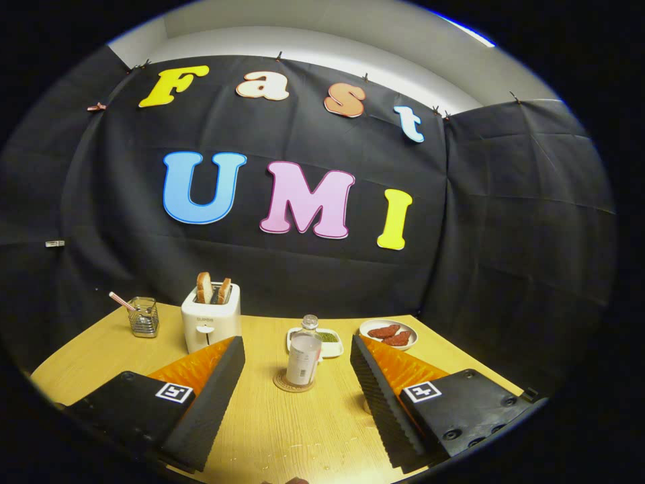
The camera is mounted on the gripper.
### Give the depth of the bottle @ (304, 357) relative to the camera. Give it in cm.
33.2

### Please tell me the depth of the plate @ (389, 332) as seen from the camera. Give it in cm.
62.2

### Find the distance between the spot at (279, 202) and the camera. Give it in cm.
76.7

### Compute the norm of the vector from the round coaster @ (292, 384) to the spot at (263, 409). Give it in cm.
9.2

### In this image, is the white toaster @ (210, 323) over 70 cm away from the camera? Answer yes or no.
no

